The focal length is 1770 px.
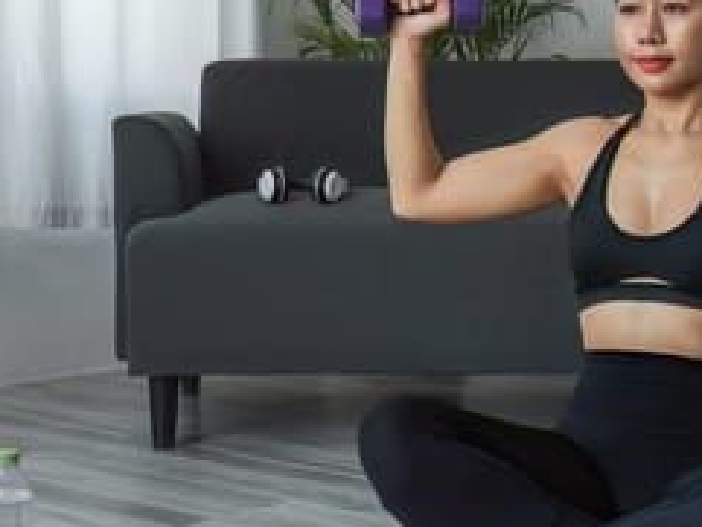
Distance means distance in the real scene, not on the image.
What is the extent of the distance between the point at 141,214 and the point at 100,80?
2.91 feet

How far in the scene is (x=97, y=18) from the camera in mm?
4240

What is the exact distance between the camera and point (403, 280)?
327cm

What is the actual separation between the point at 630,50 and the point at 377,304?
1.16 metres

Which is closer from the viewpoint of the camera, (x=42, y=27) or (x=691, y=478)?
(x=691, y=478)

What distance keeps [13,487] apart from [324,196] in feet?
3.93

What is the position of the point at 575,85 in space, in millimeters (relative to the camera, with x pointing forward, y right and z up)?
(3919, 499, 395)

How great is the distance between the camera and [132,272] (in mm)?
3272

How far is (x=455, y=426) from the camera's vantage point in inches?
87.2

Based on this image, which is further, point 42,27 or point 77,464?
point 42,27

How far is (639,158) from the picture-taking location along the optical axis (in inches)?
89.1

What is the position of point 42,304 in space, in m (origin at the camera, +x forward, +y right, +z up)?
(4.31, -0.74, -0.10)

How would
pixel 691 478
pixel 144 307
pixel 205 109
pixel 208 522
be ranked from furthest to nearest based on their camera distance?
pixel 205 109 > pixel 144 307 > pixel 208 522 > pixel 691 478

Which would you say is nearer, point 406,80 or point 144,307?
point 406,80

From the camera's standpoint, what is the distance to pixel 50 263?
4.33 metres

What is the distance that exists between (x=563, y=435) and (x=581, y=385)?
0.08 meters

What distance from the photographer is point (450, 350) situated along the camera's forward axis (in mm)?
3281

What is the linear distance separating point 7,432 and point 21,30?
987mm

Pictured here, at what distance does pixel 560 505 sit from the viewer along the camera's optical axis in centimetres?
214

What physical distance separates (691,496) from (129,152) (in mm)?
1728

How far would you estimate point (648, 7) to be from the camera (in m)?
2.18

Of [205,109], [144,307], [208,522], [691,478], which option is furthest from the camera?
[205,109]

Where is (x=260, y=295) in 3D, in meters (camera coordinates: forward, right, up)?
(3.27, -0.17, -0.06)
